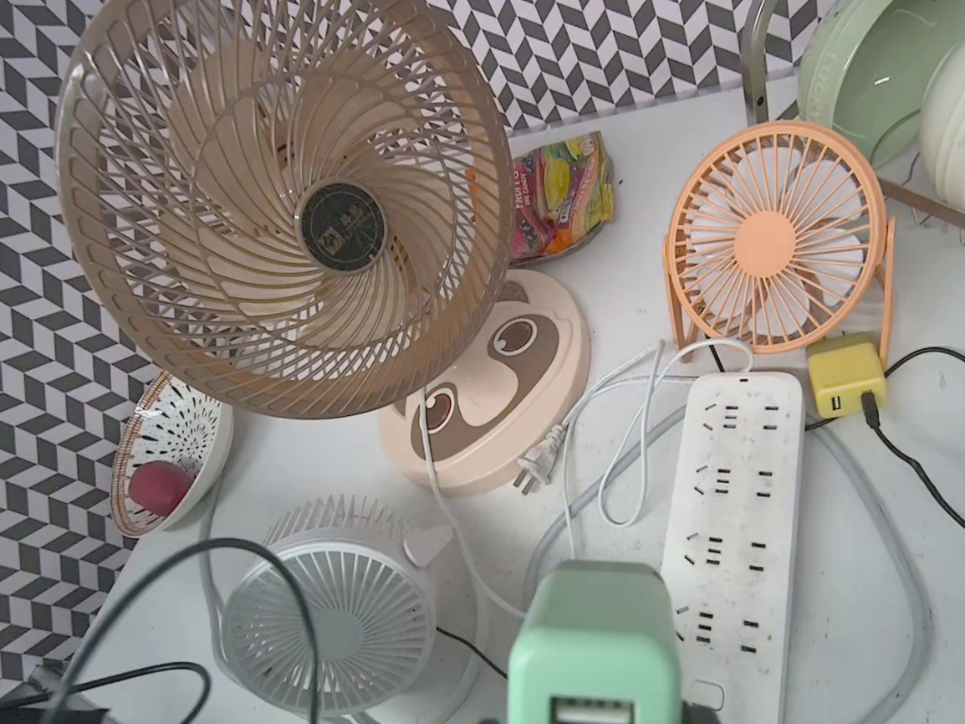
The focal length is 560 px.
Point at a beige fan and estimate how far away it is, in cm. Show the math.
Pixel: (282, 136)
Edge pixels: (58, 177), (508, 177)
Apparent size = 508 - 58 = 450 px
Real size: about 24.5 cm
Depth = focal length * real size / apparent size = 560 * 24.5 / 450 = 30.5 cm
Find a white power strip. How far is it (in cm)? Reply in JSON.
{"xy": [733, 510], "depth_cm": 34.6}
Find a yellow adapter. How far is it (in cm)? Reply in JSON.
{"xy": [845, 363], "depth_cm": 34.6}
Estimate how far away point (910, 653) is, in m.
0.285
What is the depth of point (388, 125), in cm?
35.4
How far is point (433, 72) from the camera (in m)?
0.354
